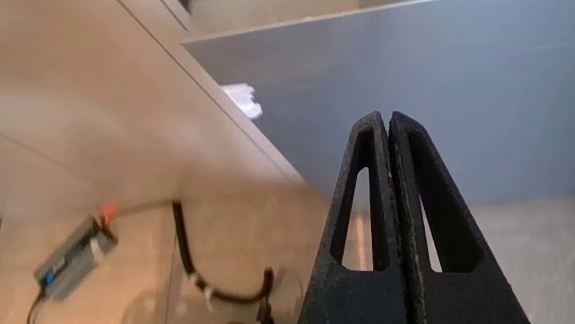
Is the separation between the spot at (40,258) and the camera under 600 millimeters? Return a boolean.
false
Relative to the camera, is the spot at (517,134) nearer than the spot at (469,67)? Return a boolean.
false
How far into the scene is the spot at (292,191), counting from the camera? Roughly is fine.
1334 millimeters
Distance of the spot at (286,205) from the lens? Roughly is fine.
1329 millimeters
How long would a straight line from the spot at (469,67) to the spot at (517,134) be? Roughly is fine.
239 millimeters
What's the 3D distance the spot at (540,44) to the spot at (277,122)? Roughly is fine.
357 millimeters
